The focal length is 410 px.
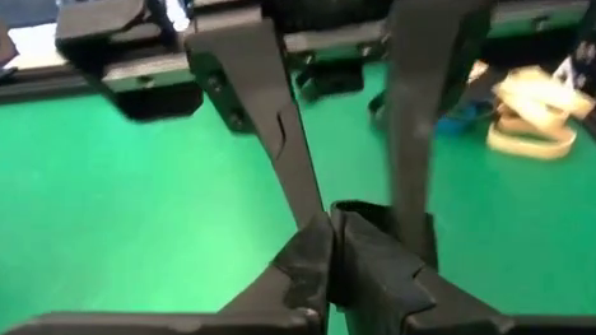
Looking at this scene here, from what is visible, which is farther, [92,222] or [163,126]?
[163,126]

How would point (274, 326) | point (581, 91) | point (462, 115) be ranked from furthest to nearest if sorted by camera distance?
point (581, 91) > point (462, 115) > point (274, 326)

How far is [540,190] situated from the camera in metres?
0.318

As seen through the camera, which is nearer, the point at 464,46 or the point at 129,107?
the point at 464,46

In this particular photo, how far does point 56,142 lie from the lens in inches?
18.00

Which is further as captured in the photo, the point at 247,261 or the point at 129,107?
the point at 247,261

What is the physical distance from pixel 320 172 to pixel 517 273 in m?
0.169

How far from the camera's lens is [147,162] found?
1.337ft

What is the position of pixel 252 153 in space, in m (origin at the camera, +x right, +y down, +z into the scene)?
(-0.043, -0.014, 0.398)

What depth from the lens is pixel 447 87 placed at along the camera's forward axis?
12.5 cm

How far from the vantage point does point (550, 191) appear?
316 mm

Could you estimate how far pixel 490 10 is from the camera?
4.74 inches

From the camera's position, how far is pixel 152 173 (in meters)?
0.392

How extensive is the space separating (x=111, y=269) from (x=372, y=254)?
28.4 centimetres

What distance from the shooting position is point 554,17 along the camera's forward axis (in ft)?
0.452

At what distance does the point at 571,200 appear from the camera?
0.307 meters

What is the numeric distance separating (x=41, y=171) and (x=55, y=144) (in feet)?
0.151

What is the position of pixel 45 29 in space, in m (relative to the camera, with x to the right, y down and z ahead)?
(-1.728, -0.941, 2.781)

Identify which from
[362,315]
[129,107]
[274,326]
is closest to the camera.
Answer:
[274,326]

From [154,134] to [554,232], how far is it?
37.8 cm

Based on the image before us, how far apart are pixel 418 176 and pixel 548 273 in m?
0.206

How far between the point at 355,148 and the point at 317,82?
22.2 cm

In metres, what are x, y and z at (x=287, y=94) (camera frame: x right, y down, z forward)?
(-0.003, -0.022, 0.125)
